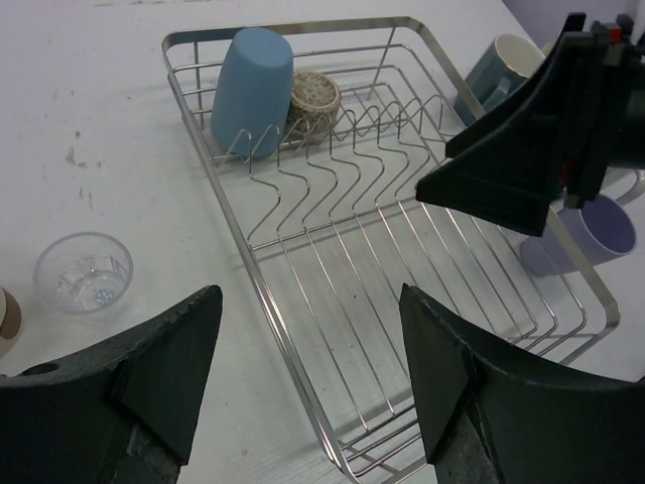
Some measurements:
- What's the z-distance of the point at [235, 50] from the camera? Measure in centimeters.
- 33.4 cm.
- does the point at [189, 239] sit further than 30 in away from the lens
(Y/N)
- N.
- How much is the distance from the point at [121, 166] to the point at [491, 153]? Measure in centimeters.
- 35.4 cm.
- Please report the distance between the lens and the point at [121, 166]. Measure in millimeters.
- 399 mm.
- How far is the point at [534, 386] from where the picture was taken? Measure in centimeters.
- 6.3 cm.
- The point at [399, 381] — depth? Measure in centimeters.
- 39.3 cm.
